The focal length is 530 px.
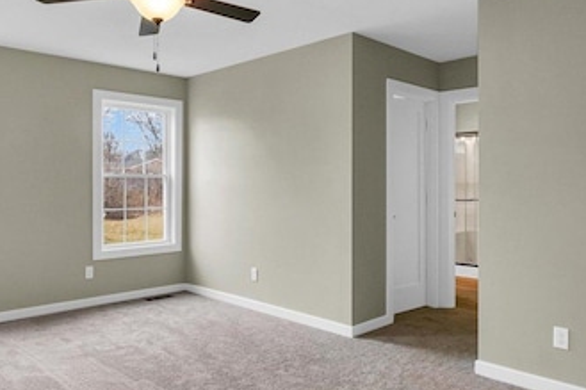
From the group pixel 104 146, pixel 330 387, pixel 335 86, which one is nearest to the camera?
pixel 330 387

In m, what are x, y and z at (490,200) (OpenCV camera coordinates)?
(1.31, 0.03, 3.66)

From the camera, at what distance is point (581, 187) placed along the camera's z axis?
3258 mm

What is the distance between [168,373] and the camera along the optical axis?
357cm

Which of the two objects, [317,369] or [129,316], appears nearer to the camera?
[317,369]

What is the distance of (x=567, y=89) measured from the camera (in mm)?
3303

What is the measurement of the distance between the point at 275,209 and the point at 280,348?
4.75ft

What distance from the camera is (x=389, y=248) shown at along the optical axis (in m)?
4.93

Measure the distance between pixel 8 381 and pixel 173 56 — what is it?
3.23m

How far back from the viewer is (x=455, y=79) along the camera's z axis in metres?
5.53

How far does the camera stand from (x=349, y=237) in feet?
14.8

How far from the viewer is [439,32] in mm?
4507

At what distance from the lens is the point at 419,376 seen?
3.66 metres

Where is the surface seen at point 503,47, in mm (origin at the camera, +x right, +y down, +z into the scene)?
(1369, -974, 3577)

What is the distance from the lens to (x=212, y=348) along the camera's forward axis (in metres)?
4.12

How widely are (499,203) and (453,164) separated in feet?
7.04

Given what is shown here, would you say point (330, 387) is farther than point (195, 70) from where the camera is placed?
No

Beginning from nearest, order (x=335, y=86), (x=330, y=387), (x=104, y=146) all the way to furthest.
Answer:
(x=330, y=387), (x=335, y=86), (x=104, y=146)

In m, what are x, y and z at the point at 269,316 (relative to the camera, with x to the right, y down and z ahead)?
(-0.24, 1.17, 5.13)

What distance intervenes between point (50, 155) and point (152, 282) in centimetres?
179

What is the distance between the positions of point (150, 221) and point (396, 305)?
2831 mm

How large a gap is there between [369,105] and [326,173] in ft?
2.28

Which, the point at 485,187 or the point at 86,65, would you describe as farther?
the point at 86,65
